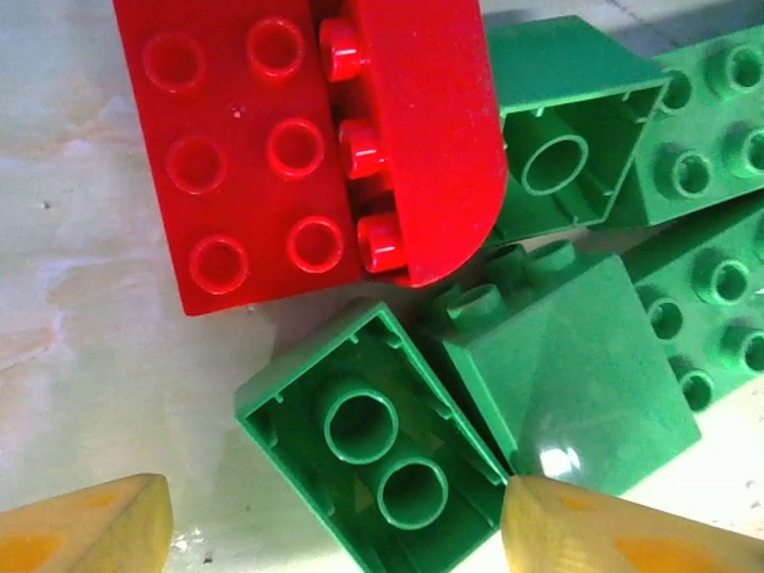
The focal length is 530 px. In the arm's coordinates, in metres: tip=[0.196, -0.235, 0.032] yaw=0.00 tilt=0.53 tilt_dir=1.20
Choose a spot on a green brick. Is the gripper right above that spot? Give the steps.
Green brick: pixel (354, 418)
Spot straight below the gripper: (335, 469)
Gap right in the image ≈ 0.004 m
Gap up in the image ≈ 0.008 m
Image right, in the arm's axes = (cos(yaw), sin(yaw)) = (cos(0.00), sin(0.00)) = (1.000, 0.000)
Image up, in the arm's axes = (-sin(yaw), cos(yaw)) = (0.000, 1.000)
Move = gap right × image right + gap up × image up = 0.004 × (1.000, 0.000) + 0.008 × (0.000, 1.000) = (0.004, 0.008) m
New position = tip + move = (0.196, -0.235) + (0.004, 0.008) = (0.200, -0.227) m
Distance to move = √(0.004² + 0.008²) = 0.009 m
Lined up (within 0.02 m)? 0.009 < 0.02, so yes
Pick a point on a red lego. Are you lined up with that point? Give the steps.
Red lego: pixel (223, 57)
Spot straight below the gripper: (335, 469)
Gap right in the image ≈ -0.020 m
Gap up in the image ≈ 0.069 m
Image right, in the arm's axes = (cos(yaw), sin(yaw)) = (cos(0.00), sin(0.00)) = (1.000, 0.000)
Image up, in the arm's axes = (-sin(yaw), cos(yaw)) = (0.000, 1.000)
Move = gap right × image right + gap up × image up = -0.020 × (1.000, 0.000) + 0.069 × (0.000, 1.000) = (-0.020, 0.069) m
New position = tip + move = (0.196, -0.235) + (-0.020, 0.069) = (0.176, -0.166) m
Distance to move = √((-0.020)² + 0.069²) = 0.072 m
Lined up (within 0.02 m)? 0.072 ≥ 0.02, so no
